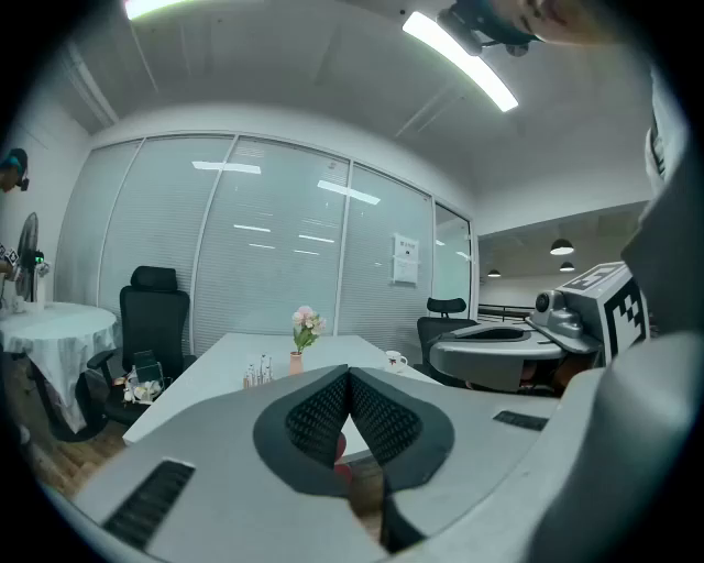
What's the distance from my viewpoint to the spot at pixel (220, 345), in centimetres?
It's 75 centimetres away.
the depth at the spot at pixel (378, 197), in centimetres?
156 centimetres.
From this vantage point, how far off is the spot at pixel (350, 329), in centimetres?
That's 139 centimetres.
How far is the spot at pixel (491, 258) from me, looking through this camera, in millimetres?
Maybe 3041 millimetres.
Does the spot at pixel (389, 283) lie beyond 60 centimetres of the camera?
yes
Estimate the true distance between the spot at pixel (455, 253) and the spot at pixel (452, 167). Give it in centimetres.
About 153 centimetres.
